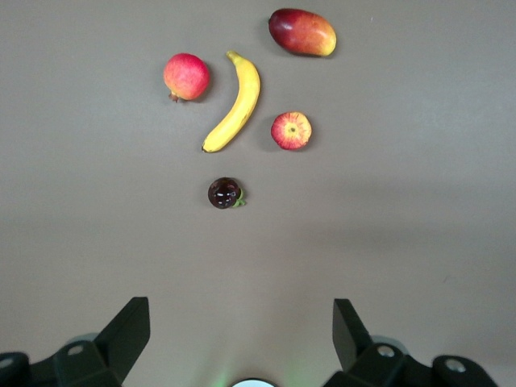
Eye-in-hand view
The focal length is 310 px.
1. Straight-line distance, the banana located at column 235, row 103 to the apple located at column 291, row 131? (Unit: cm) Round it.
Approximately 12 cm.
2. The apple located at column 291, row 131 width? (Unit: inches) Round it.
Approximately 3 in.
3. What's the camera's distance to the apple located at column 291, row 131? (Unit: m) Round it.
Approximately 0.54 m.
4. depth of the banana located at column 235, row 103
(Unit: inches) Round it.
Approximately 22 in.
